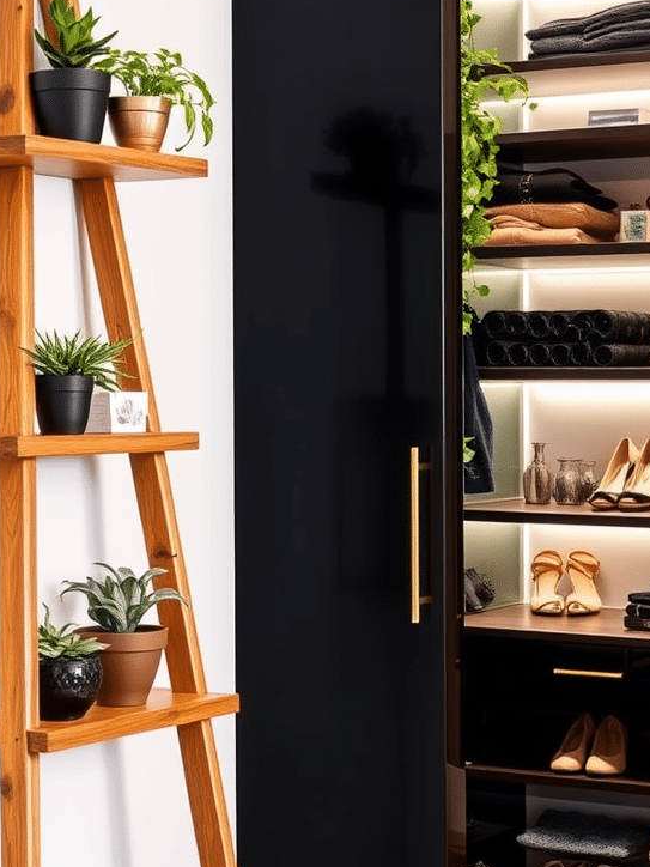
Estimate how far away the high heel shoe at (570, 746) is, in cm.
456.6
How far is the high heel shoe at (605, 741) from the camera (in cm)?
449.2
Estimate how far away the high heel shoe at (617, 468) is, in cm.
466.4
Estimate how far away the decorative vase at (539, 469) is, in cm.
481.6
